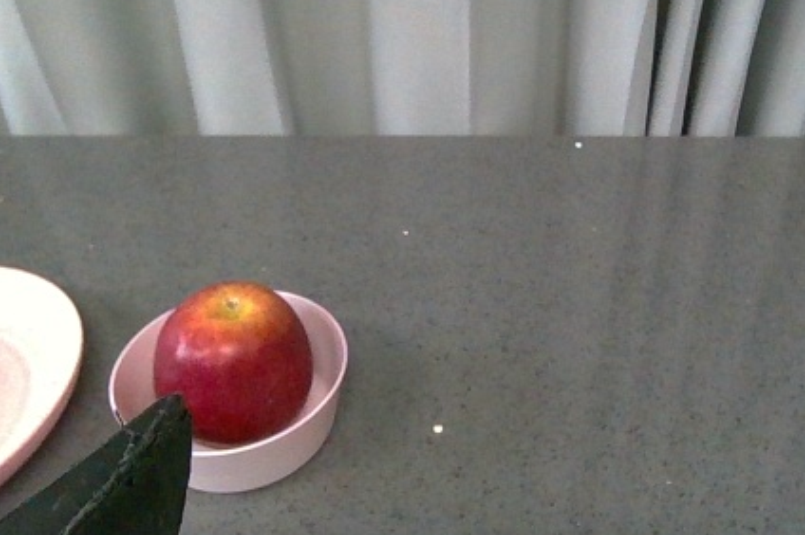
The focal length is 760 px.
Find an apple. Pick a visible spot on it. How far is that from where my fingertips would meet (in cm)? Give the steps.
Where the fingertips would meet: at (500, 415), depth ≈ 10.0 cm
Apple: at (232, 350), depth ≈ 34.9 cm
Forward = object depth - fingertip depth = 34.9 - 10.0 = 24.9 cm
Right of the fingertips ≈ -10.4 cm
Down from the fingertips ≈ 2.5 cm
Total distance = √(forward² + right² + down²) = √(24.9² + (-10.4)² + 2.5²) = 27.1 cm
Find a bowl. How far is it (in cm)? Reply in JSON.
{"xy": [223, 469], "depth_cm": 35.2}
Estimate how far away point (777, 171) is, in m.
0.66
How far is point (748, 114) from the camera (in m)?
0.71
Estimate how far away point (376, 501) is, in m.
0.37
